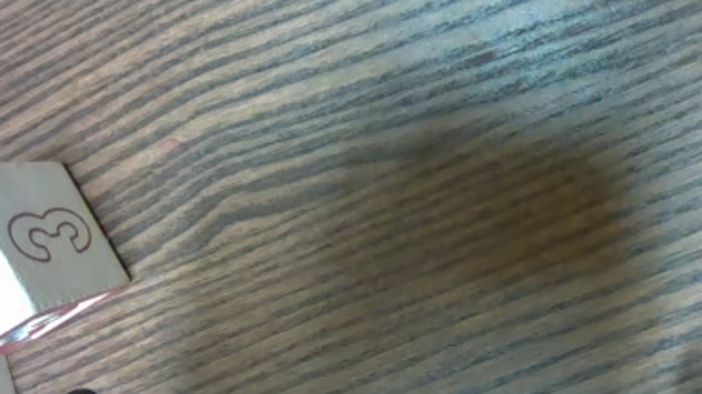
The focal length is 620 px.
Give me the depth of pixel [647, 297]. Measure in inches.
It's 4.6 in away.
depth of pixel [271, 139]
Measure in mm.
Close to 133 mm.
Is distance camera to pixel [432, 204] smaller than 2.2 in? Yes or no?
No.
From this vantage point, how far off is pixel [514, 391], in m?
About 0.125 m.
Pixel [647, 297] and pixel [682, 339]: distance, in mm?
Just about 11 mm.
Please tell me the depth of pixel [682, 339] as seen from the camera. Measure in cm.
Its depth is about 11.6 cm.
